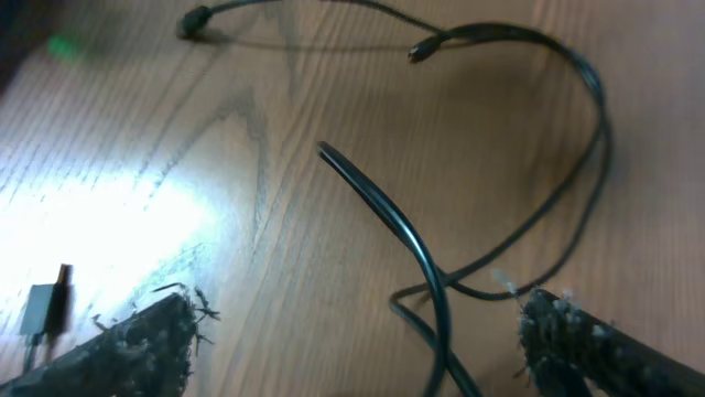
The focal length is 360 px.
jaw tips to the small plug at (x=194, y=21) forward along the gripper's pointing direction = 0.219 meters
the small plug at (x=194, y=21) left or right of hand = left
